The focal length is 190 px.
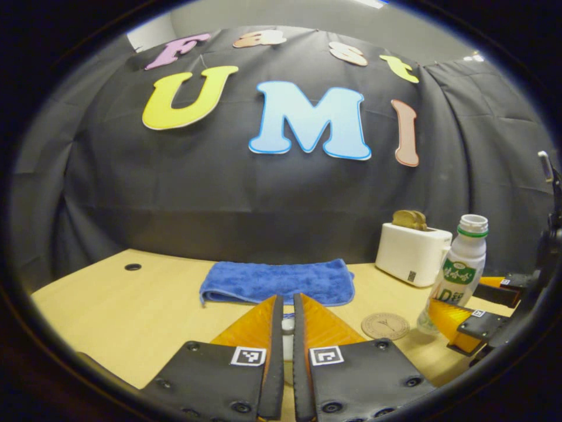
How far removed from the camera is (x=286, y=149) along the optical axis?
22.56 inches

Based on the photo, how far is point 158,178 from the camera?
54.2 cm

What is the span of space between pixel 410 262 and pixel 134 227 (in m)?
0.93

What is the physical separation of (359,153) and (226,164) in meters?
0.45

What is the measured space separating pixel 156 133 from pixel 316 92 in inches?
24.31

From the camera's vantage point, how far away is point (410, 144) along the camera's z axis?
61.2 cm

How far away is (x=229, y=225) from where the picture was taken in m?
0.57

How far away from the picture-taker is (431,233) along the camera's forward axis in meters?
0.39

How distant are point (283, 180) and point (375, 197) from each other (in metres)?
0.33

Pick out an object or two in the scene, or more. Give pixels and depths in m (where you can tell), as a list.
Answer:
- round coaster [385, 326]: 0.250 m
- wooden table [144, 316]
- blue towel [276, 281]: 0.425 m
- white toaster [413, 255]: 0.418 m
- bottle [460, 266]

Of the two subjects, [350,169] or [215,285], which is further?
[350,169]

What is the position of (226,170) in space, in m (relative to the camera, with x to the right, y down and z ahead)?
(-0.170, -0.143, 0.564)

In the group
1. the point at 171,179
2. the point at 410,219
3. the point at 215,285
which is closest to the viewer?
the point at 215,285

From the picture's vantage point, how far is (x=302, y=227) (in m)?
0.59

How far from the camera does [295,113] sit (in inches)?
22.49

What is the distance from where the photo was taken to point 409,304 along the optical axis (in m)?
0.31

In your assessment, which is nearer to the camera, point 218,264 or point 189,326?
point 189,326

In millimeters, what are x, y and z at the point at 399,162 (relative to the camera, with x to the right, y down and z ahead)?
(458, -218, 609)
